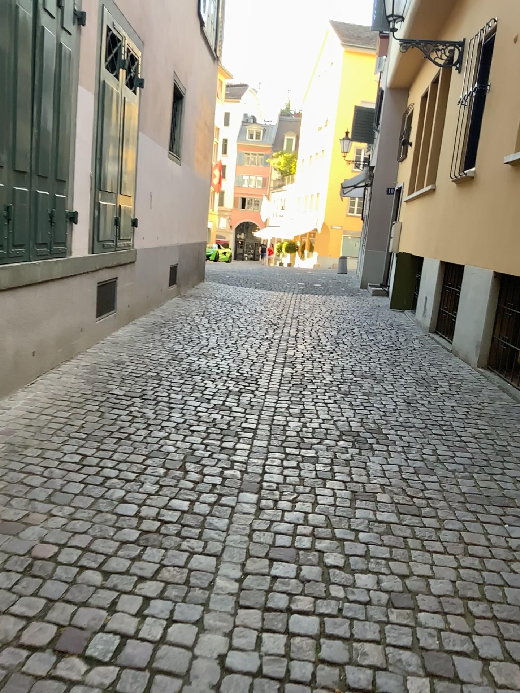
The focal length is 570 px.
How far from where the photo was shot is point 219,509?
2.59 metres

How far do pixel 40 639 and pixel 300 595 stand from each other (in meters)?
0.85

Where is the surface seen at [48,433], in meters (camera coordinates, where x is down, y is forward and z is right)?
(0.53, 3.24, -1.19)

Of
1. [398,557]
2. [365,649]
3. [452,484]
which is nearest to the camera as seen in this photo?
[365,649]

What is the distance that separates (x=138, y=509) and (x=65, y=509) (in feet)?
1.00

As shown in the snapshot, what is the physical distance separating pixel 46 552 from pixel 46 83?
314cm

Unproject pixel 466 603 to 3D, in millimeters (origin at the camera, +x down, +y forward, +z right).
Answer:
(933, 2020, 729)

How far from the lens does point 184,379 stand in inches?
179

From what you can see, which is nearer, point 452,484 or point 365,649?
point 365,649

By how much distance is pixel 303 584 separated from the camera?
6.80 ft

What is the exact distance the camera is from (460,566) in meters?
2.25

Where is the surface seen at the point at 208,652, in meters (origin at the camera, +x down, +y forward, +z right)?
(0.93, 1.70, -0.15)

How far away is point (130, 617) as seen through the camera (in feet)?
6.01

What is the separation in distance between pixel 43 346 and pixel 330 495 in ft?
8.15

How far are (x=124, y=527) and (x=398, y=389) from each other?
3.02 m

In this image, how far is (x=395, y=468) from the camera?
319cm

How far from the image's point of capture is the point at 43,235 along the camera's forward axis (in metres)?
4.05

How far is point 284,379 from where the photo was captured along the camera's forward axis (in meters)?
4.84

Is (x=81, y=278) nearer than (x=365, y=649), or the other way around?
(x=365, y=649)

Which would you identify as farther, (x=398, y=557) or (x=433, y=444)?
(x=433, y=444)

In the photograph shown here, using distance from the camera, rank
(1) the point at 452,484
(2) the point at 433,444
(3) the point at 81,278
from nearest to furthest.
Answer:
(1) the point at 452,484 → (2) the point at 433,444 → (3) the point at 81,278

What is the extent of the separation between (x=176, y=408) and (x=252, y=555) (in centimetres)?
175

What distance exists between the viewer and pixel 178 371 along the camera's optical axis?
472 cm
